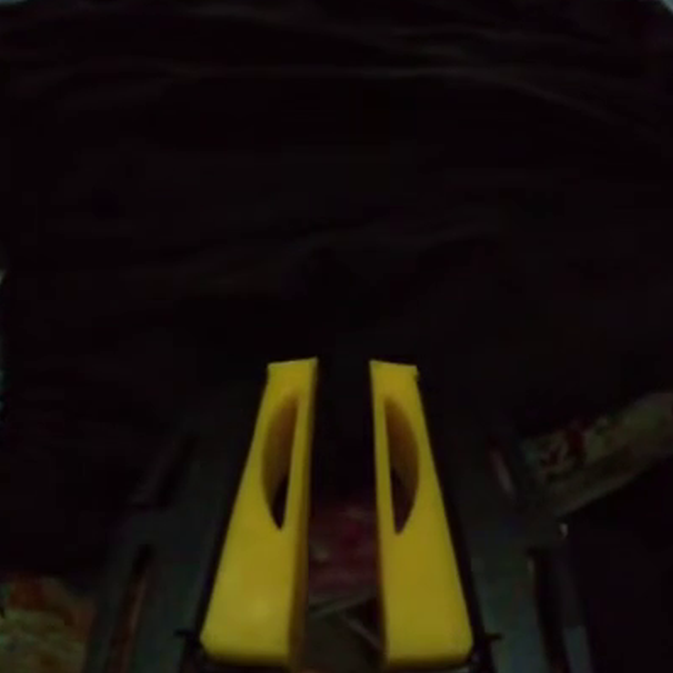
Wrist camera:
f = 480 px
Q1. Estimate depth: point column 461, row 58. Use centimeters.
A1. 32.6 cm

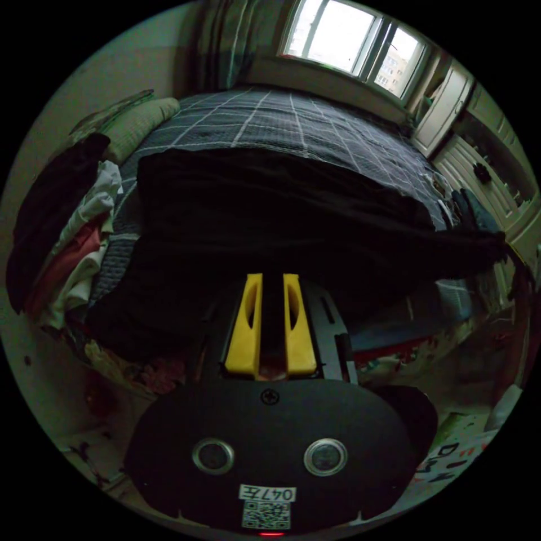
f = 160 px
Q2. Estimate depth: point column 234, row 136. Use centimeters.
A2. 35.5 cm

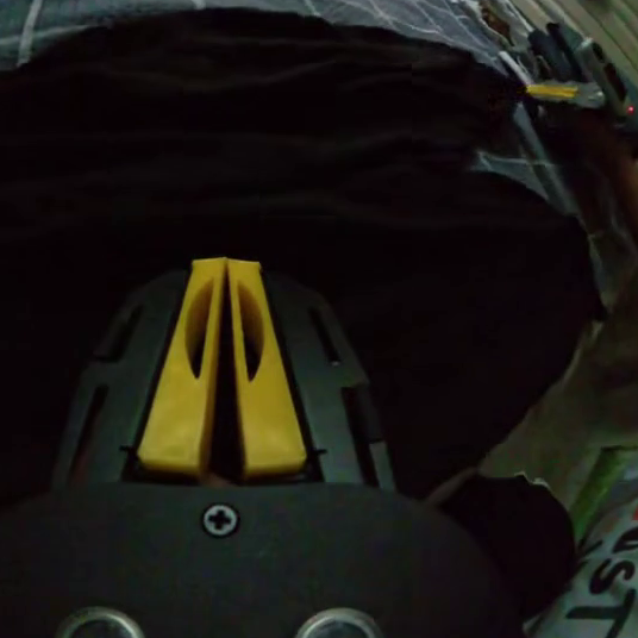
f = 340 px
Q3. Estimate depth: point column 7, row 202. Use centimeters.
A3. 11.8 cm

